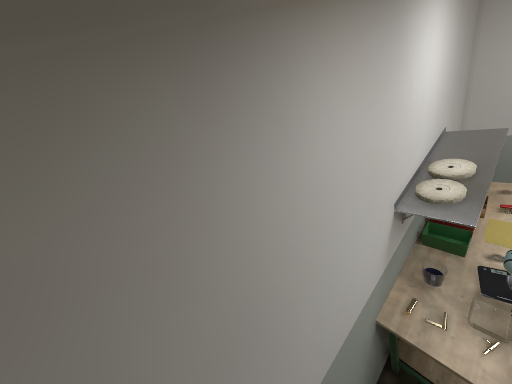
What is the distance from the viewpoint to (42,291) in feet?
0.788

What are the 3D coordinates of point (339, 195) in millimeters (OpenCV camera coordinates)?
(295, 12, 651)

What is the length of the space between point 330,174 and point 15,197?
2.120 ft

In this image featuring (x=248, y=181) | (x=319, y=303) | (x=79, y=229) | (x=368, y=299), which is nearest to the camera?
(x=79, y=229)

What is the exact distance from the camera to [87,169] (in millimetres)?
246

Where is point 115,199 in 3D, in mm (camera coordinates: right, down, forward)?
(-206, 11, 269)

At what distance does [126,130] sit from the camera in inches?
10.36

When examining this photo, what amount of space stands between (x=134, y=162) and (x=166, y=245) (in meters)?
0.149

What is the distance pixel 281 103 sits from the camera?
0.423 m

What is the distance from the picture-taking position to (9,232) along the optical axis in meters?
0.215

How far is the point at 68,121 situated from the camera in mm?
228

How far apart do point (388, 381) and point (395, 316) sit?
911 mm

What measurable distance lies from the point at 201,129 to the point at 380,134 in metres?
0.764

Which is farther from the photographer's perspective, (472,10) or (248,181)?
(472,10)

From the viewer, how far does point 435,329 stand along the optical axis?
105.3 cm

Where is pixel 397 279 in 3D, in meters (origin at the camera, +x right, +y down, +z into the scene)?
(1.020, 0.631, 1.328)

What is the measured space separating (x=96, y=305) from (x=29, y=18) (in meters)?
0.366

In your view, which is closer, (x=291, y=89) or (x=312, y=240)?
(x=291, y=89)

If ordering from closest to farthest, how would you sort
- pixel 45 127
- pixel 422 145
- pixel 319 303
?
1. pixel 45 127
2. pixel 319 303
3. pixel 422 145

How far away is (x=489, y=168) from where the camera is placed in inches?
39.72

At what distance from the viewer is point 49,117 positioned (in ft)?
0.715

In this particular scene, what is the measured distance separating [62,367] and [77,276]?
0.139 meters

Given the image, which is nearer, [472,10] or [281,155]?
[281,155]
